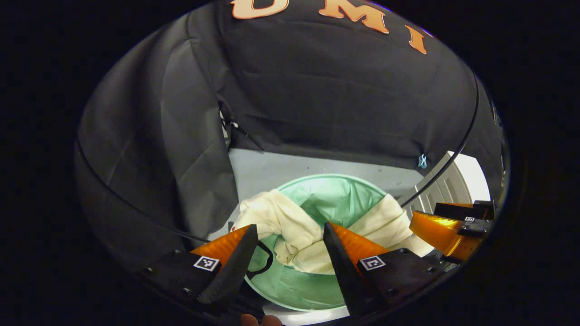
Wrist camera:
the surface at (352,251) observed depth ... 87 millimetres
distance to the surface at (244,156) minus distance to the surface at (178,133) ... 507 millimetres
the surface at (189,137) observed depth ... 557 millimetres
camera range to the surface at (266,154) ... 1012 millimetres
